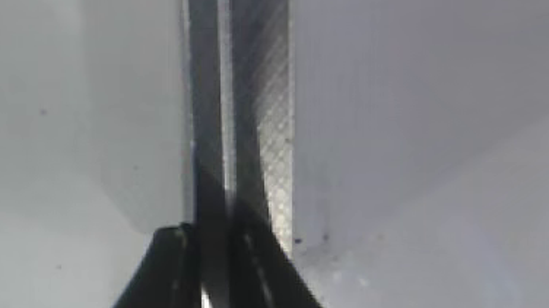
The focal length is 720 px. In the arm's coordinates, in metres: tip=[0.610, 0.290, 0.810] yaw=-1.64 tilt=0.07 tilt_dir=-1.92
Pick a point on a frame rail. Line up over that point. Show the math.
Frame rail: at (237, 28)
Where the gripper would land: (208, 228)
Gap right in the image ~ 0.003 m
Gap up in the image ~ 0.040 m
Image right, in the arm's axes = (cos(yaw), sin(yaw)) = (cos(-1.64), sin(-1.64)) = (-0.069, -0.998)
Image up, in the arm's axes = (-sin(yaw), cos(yaw)) = (0.998, -0.069)
Move = gap right * image right + gap up * image up = 0.003 * (-0.069, -0.998) + 0.040 * (0.998, -0.069) = (0.040, -0.006) m
Target = tip + move = (0.610, 0.290) + (0.040, -0.006) = (0.650, 0.284) m
Length of the move = sqrt(0.040**2 + (-0.006)**2) = 0.040 m
Lined up before the move (within 0.02 m)? 0.040 >= 0.02, so no
